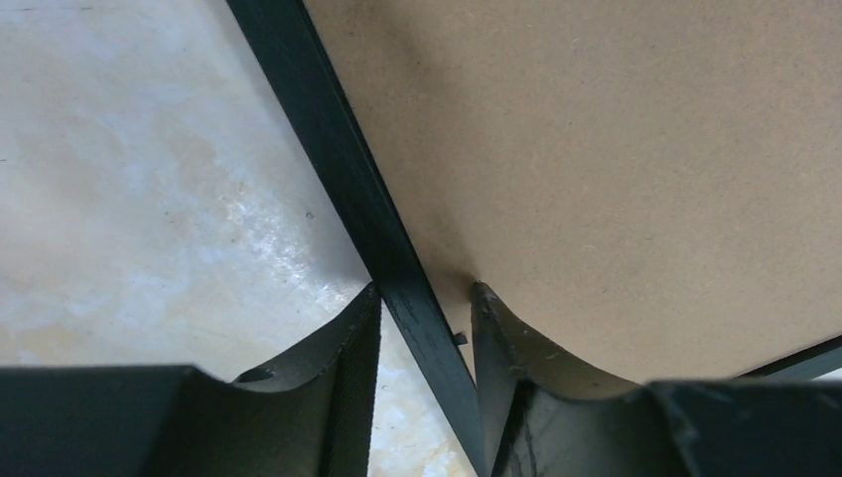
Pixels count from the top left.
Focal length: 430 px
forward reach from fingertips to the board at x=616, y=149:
3.3 cm
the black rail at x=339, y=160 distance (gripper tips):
5.4 cm
